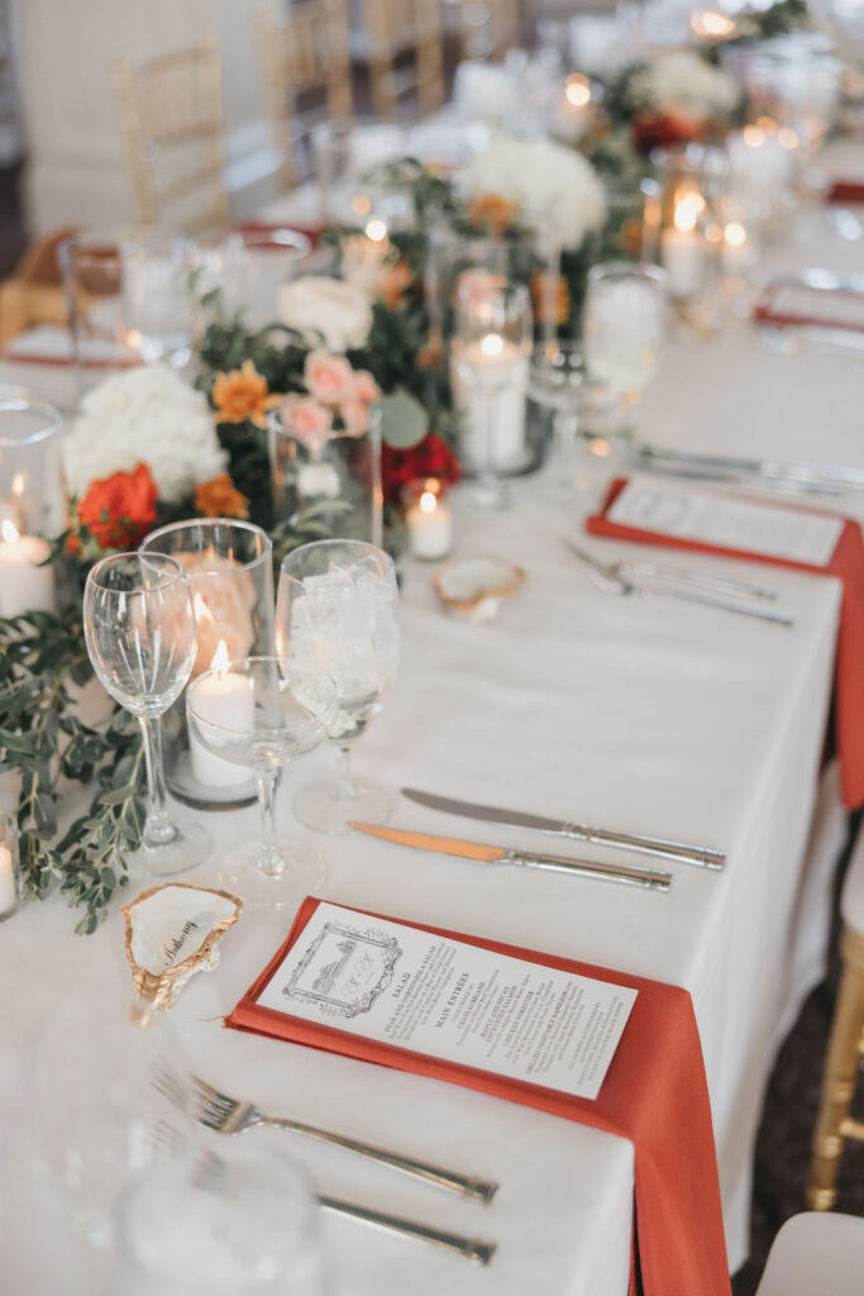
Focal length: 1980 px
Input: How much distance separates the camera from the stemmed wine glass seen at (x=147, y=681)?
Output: Roughly 119.9 cm from the viewpoint.
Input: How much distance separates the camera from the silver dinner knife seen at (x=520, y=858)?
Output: Roughly 124.6 cm from the viewpoint.
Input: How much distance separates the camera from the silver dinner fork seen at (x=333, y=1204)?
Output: Roughly 102.4 cm from the viewpoint.
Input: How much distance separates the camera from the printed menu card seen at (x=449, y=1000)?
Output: Roughly 113.6 cm from the viewpoint.
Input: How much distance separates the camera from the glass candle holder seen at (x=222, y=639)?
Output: Roughly 125.8 cm from the viewpoint.
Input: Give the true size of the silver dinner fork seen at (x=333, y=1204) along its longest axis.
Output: I'd put the silver dinner fork seen at (x=333, y=1204) at 18.3 cm.
